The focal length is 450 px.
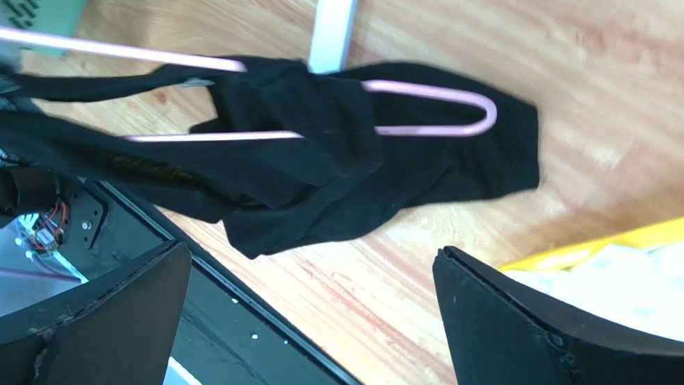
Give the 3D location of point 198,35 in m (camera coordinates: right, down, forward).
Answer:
(-0.155, -0.168, 0.470)

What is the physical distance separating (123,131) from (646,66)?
1.702 feet

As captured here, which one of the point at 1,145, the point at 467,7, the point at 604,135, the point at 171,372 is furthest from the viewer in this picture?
the point at 171,372

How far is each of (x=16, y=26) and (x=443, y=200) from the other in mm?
493

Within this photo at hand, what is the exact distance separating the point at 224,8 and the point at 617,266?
0.41 m

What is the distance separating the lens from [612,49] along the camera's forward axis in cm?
34.6

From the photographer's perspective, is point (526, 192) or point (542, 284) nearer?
point (542, 284)

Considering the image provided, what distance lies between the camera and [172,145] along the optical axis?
0.885 feet

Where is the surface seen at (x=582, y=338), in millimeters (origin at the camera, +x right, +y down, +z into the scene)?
(35, 22, 68)

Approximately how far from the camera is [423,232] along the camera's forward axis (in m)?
0.41

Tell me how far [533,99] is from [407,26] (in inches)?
4.79

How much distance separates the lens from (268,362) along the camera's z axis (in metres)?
0.48

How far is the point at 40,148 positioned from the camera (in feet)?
0.79

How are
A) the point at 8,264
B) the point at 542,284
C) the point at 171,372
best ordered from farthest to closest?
the point at 8,264, the point at 171,372, the point at 542,284

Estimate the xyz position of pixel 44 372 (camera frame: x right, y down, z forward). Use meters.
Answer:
(-0.047, 0.028, 0.067)

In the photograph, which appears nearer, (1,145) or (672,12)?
(1,145)

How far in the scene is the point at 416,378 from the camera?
1.389ft

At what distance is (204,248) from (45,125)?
0.28 meters

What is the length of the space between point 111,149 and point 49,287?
44.7 cm

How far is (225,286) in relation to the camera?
0.49 meters

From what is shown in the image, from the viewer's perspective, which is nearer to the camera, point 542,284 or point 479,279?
point 479,279

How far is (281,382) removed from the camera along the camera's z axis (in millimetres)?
472

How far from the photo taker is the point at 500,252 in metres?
0.39
